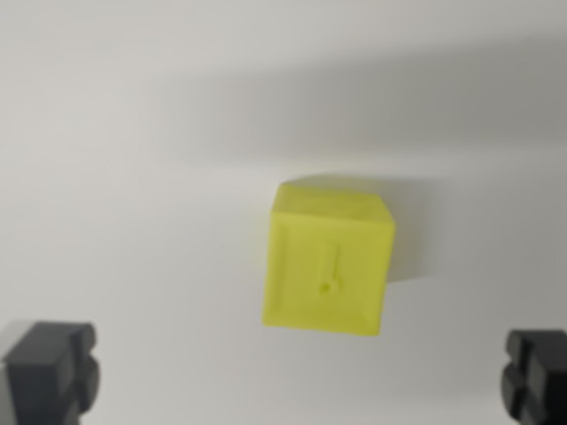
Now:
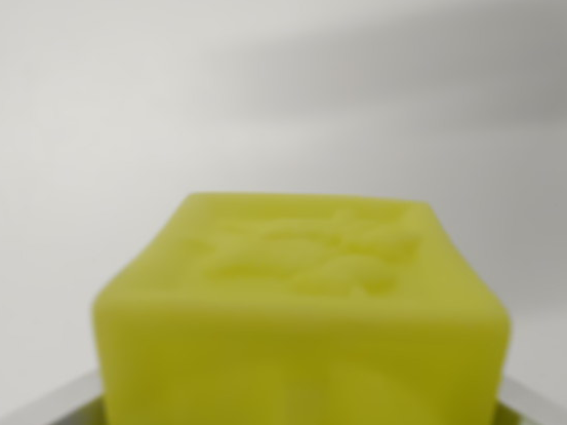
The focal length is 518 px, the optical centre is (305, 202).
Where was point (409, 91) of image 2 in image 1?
[448, 184]
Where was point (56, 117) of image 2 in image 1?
[17, 186]
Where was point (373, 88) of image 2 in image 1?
[405, 178]
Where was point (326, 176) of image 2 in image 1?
hidden
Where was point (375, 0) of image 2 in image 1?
[416, 77]
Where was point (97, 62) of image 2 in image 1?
[73, 125]
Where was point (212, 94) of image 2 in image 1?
[211, 172]
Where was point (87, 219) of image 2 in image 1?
[47, 307]
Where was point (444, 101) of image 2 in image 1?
[488, 197]
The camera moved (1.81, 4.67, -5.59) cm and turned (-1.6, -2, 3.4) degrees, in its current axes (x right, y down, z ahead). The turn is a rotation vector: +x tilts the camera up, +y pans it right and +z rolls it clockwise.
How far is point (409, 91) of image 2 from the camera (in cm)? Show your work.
Match in image 1: (448, 184)
Lens distortion: small
With the camera's turn undone = (448, 184) rotated by (1.6, 2, -3.4) degrees = (466, 160)
Disparity in y = 160 - 91 = 69 px
Pixels from centre = 160 - 202 = -42 px
Depth = (focal length · move down - pixels from centre · move ahead) / disparity = (518 · 4.67 - (-42) · (-5.59)) / 69 = (2419.06 - 234.78) / 69 = 2184.28 / 69 = 31.7 cm
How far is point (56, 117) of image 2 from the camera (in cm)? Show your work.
Match in image 1: (17, 186)
Lens distortion: small
With the camera's turn undone = (17, 186) rotated by (1.6, 2, -3.4) degrees = (39, 188)
Disparity in y = 188 - 117 = 71 px
Pixels from centre = 188 - 202 = -14 px
Depth = (focal length · move down - pixels from centre · move ahead) / disparity = (518 · 4.67 - (-14) · (-5.59)) / 71 = (2419.06 - 78.26) / 71 = 2340.8 / 71 = 33.0 cm
